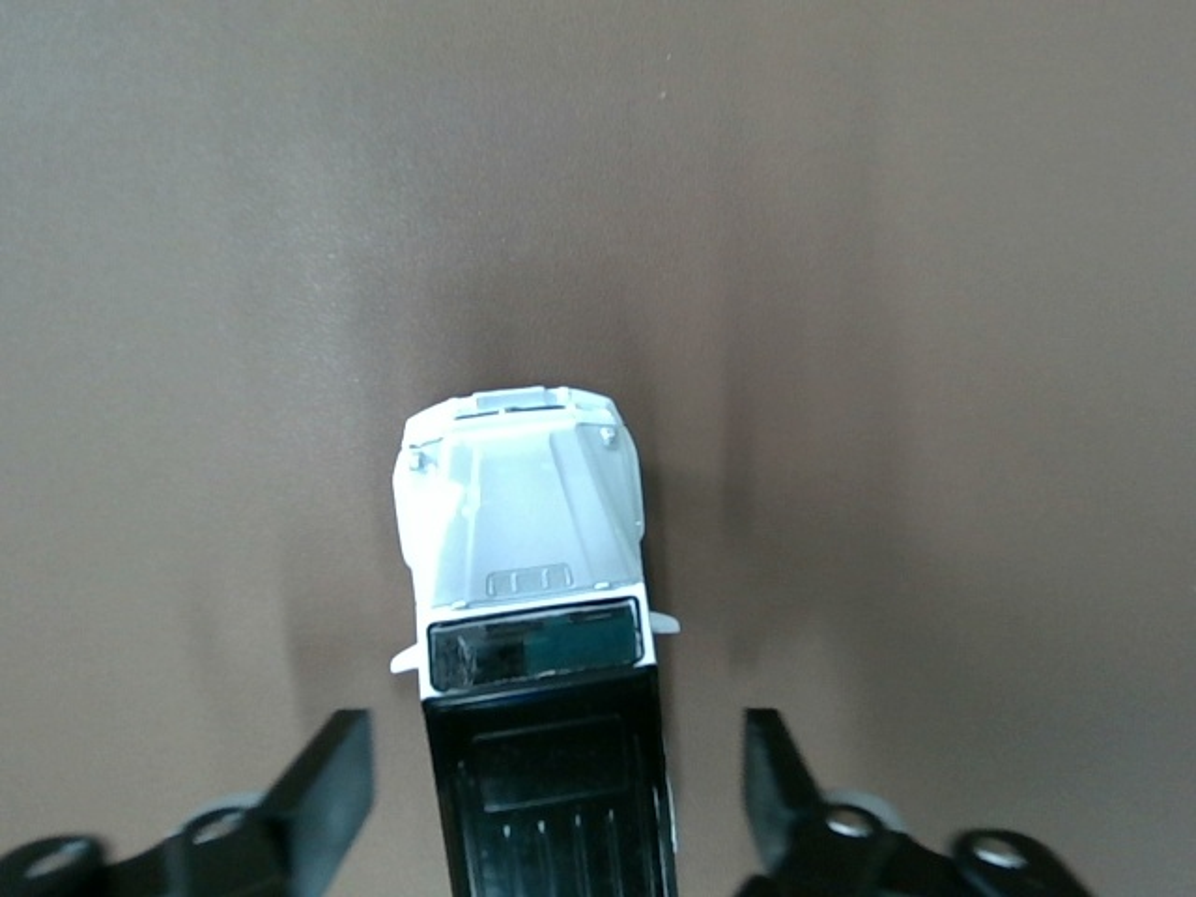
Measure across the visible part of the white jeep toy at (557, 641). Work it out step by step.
Physical size ≈ 4.4 cm
Edge pixels: (415, 641), (651, 641)
Size in the image = 651 − 415 = 236 px
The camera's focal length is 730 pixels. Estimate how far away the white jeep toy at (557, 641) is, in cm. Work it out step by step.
Depth = focal length × physical size ÷ size in the image = 730 × 4.4 ÷ 236 = 13.6 cm
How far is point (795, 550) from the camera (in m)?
0.186
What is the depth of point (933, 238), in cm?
17.9
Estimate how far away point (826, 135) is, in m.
0.173
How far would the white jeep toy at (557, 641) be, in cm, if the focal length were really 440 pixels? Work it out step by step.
Depth = focal length × physical size ÷ size in the image = 440 × 4.4 ÷ 236 = 8.2 cm
